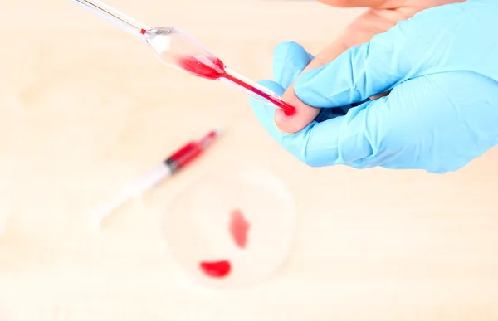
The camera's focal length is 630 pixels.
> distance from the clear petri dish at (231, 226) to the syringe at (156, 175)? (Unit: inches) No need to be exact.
Approximately 2 inches.
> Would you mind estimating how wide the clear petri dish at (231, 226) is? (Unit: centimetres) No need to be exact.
roughly 9 centimetres
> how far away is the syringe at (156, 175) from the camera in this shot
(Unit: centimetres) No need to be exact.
About 41 centimetres.
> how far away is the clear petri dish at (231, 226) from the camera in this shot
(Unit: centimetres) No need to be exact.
Approximately 41 centimetres.
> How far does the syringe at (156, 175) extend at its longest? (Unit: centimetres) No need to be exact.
10 centimetres end to end.
